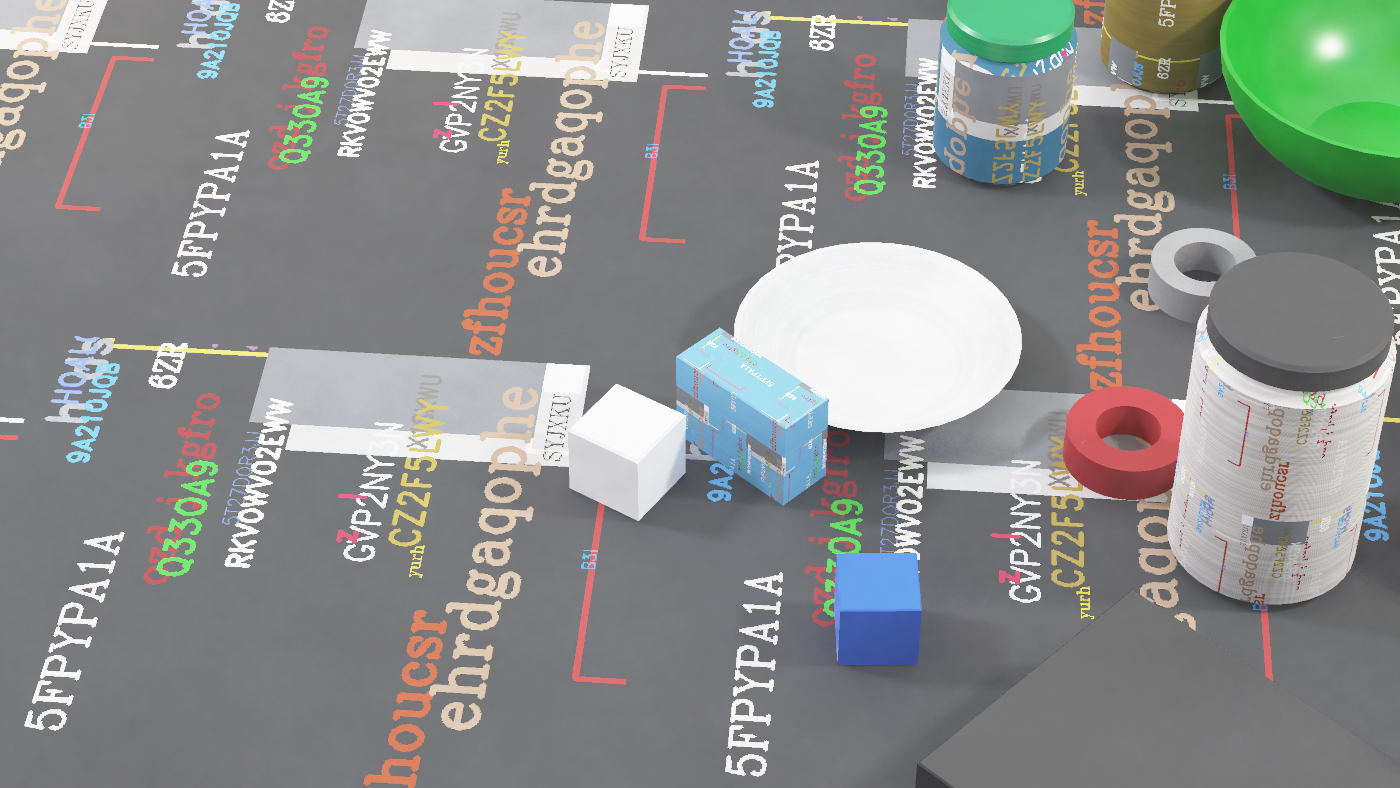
**Question:** Need depth of the cube at [877, 609] from the camera. (Unit: feet) Round it.
**Answer:** 5 feet.

**Question:** Work out how far the plate at [884, 333] is from the camera's viewpoint. (Unit: feet) Round it.
**Answer:** 5 feet.

**Question:** Can you tell how far the spot at [968, 739] is from the camera? (Unit: feet) Round it.
**Answer:** 4 feet.

**Question:** If you measured straight from the spot at [1132, 701] to the spot at [677, 70] with a ruler, what would you get? (Unit: feet) Round it.
**Answer:** 2 feet.

**Question:** What's the distance between the spot at [968, 739] and the plate at [884, 333]? (Unit: feet) Round it.
**Answer:** 1 foot.

**Question:** What distance is the spot at [1132, 701] from the camera at? (Unit: feet) Round it.
**Answer:** 4 feet.

**Question:** Given the spot at [677, 70] and the spot at [1057, 688], return the one closer to the camera.
**Answer:** The spot at [1057, 688].

